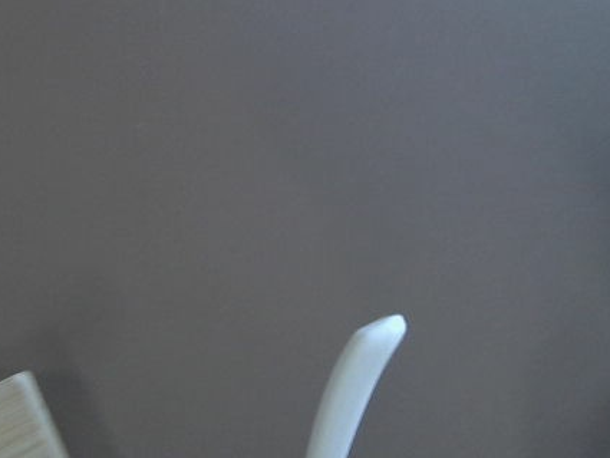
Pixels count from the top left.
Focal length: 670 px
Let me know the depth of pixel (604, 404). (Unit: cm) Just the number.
26.9
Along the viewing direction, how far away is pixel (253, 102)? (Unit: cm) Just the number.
25.6
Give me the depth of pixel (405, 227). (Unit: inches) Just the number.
10.3
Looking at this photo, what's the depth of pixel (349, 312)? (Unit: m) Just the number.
0.252
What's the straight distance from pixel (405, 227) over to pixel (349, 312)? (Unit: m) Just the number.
0.040
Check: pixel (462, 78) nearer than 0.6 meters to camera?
yes
